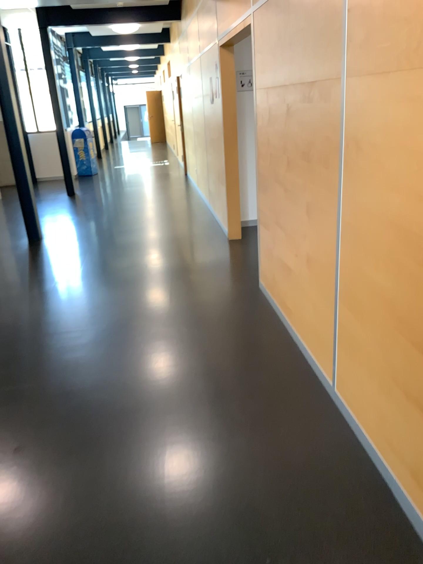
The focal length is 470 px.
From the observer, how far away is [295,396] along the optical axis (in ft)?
8.44

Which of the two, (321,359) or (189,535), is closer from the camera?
(189,535)

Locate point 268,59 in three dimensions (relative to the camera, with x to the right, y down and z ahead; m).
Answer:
(0.36, -1.32, 2.88)

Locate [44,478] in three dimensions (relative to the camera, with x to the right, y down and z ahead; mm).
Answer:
(-741, 900, 2102)

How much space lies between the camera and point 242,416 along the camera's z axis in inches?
95.8

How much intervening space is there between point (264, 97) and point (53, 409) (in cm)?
230

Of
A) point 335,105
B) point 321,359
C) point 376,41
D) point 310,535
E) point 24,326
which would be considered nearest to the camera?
point 376,41

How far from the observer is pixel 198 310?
3.76 meters

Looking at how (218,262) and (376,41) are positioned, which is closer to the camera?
(376,41)

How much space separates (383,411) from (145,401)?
1303 millimetres

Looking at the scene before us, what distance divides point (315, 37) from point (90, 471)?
7.21 feet

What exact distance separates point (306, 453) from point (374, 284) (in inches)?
34.0

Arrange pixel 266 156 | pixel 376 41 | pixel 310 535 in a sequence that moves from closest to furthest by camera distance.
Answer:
pixel 376 41
pixel 310 535
pixel 266 156

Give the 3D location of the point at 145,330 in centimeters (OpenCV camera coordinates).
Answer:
(-48, 40, 347)

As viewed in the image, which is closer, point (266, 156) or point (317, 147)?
point (317, 147)

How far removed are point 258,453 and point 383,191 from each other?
1280 mm

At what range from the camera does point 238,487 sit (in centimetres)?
199

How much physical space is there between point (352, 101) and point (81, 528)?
1.96 metres

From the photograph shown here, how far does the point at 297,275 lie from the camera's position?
2.85 meters

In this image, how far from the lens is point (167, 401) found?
8.54 feet

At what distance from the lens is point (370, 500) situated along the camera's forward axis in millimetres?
1879

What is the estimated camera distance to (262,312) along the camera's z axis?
12.0ft

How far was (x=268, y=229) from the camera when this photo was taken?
3260 millimetres
